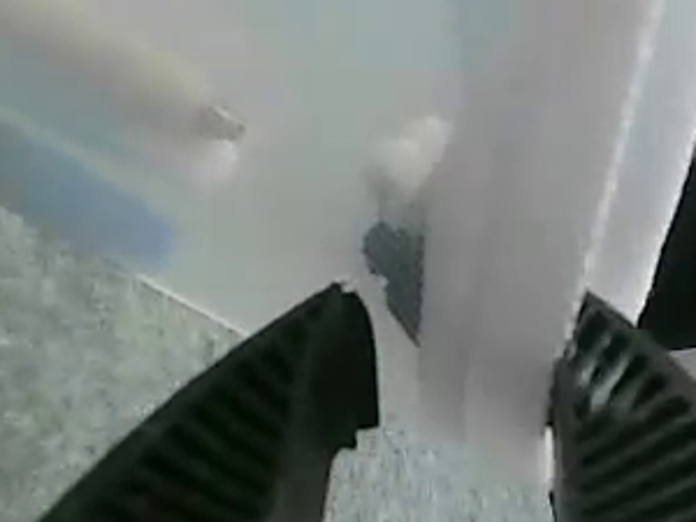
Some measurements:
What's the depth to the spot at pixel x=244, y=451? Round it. 10 cm
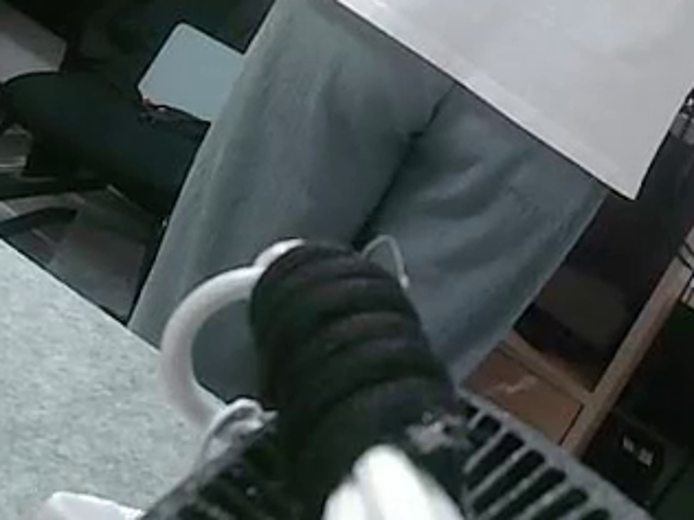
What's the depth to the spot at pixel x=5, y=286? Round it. 63 cm
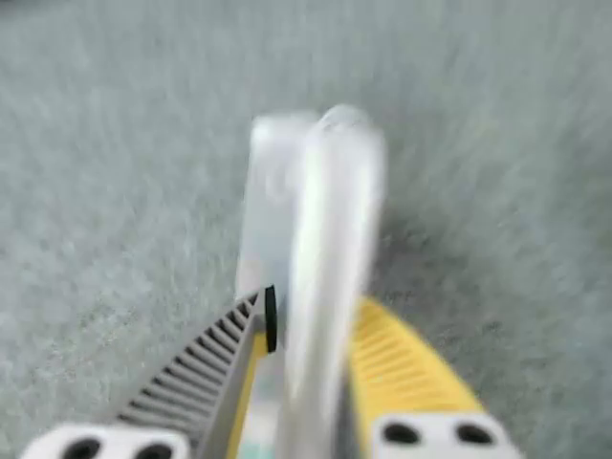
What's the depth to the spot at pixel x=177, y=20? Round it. 33 cm
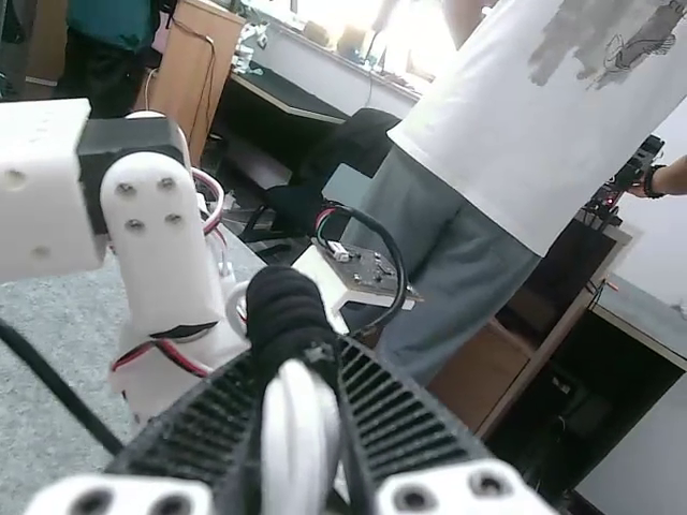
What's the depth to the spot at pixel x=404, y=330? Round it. 93 cm
